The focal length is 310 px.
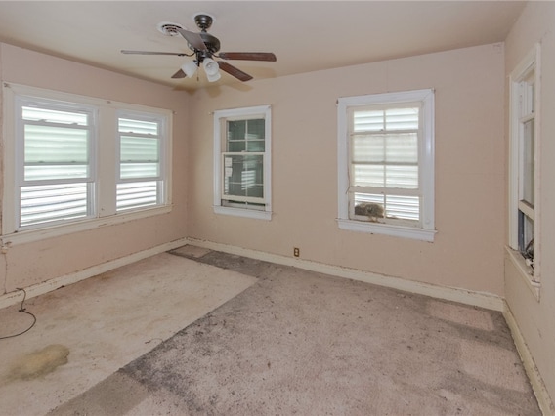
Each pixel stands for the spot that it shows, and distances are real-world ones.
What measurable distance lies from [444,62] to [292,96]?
68.5 inches

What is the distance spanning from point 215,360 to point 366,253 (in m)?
2.21

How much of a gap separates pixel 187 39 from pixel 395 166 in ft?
8.28

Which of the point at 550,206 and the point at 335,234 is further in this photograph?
the point at 335,234

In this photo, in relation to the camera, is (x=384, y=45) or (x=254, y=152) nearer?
(x=384, y=45)

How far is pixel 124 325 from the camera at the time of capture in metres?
2.76

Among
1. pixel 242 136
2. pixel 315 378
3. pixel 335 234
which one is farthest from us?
pixel 242 136

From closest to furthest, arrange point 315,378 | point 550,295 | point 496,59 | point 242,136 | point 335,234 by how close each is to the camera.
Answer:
point 550,295
point 315,378
point 496,59
point 335,234
point 242,136

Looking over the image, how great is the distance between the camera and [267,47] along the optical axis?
3.07 m

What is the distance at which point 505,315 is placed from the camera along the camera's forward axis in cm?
294

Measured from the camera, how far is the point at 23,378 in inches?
81.6

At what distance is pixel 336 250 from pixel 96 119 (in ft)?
11.2

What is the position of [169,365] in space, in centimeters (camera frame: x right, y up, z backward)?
(-78, -113, -223)

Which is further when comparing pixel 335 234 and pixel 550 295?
pixel 335 234

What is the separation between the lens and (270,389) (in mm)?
2023

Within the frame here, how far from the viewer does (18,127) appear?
312 centimetres

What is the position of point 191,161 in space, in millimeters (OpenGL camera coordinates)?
(-1445, 774, -5200)

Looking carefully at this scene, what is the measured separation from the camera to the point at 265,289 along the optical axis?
11.7 ft

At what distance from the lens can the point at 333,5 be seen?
227 centimetres

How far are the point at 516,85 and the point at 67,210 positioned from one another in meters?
4.67

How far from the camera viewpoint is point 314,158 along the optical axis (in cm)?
403

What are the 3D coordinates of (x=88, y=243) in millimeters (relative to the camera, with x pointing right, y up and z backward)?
(-2364, -446, -3869)

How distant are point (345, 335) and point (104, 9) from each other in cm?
319
